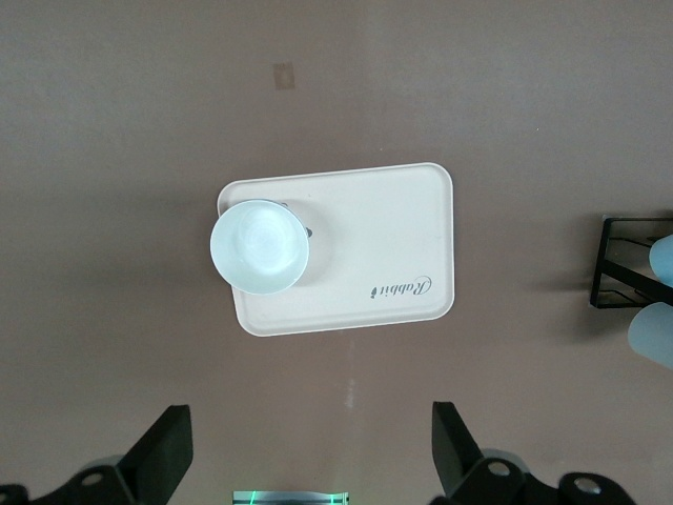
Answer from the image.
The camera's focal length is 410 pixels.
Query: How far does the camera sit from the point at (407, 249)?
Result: 561 millimeters
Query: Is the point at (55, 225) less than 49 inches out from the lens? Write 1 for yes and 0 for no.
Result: 1
